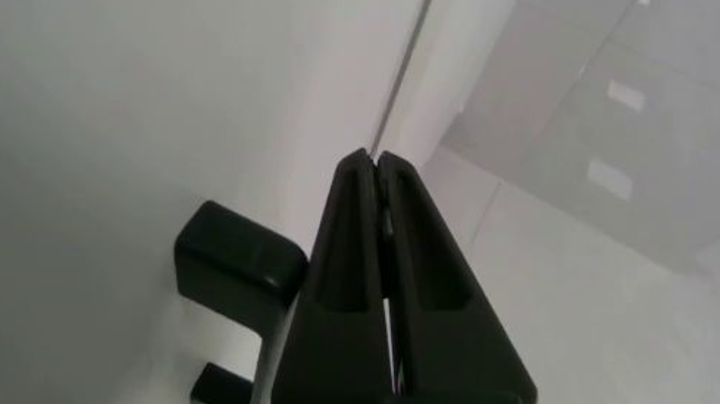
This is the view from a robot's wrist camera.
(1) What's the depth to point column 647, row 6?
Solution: 81.7 cm.
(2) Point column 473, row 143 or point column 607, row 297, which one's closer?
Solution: Point column 607, row 297.
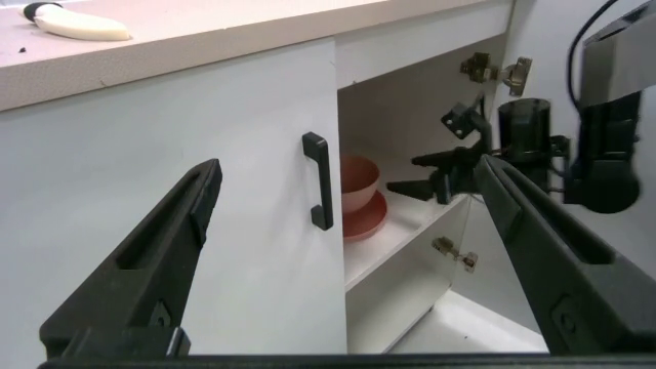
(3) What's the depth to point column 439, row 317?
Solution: 90.1 cm.
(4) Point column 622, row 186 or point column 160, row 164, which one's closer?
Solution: Point column 160, row 164.
